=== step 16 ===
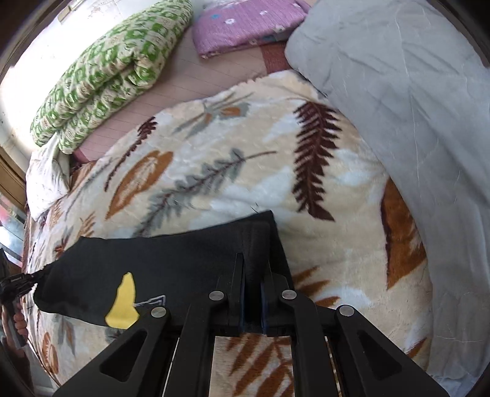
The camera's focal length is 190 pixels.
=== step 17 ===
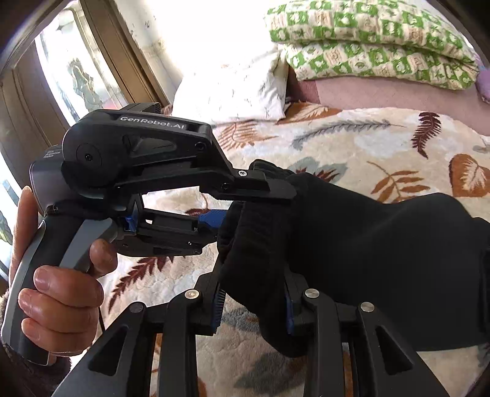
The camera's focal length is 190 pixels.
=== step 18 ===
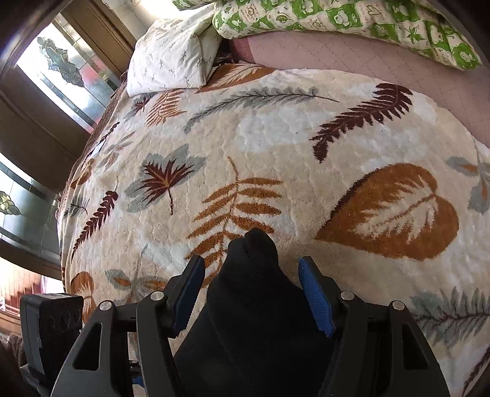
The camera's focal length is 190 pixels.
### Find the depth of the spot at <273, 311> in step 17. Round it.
9 cm

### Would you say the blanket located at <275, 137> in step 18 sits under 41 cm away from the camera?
yes

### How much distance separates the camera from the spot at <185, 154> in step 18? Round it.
27 cm

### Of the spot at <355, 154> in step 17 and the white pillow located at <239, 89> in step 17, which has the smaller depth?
the spot at <355, 154> in step 17

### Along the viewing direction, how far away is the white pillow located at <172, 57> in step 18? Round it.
30 cm

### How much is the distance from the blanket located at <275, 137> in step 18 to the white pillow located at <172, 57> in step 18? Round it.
35 cm

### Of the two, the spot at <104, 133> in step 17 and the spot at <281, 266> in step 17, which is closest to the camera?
the spot at <104, 133> in step 17

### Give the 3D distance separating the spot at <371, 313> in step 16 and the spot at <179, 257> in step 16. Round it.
17 cm

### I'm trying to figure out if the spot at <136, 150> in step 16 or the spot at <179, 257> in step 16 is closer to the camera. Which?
the spot at <179, 257> in step 16

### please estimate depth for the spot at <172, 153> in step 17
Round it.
8 cm

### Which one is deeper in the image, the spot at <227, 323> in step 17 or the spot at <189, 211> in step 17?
the spot at <189, 211> in step 17

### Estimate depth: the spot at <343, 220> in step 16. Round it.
16 cm

